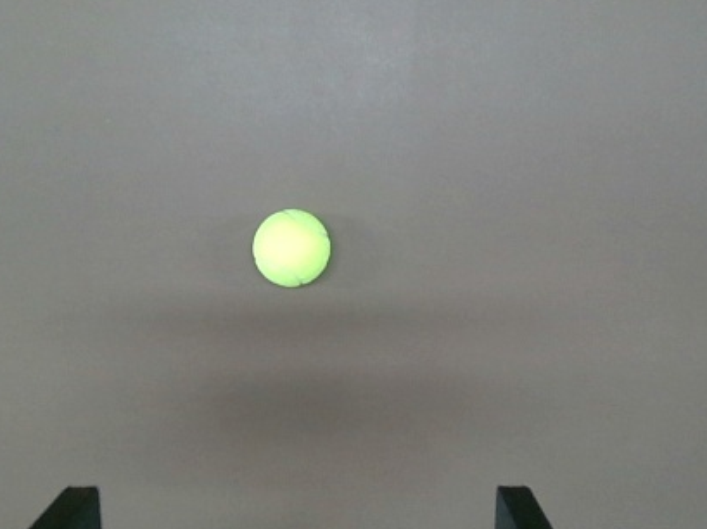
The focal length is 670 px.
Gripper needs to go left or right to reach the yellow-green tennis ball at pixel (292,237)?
left
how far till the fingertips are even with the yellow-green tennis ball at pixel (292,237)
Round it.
16 inches
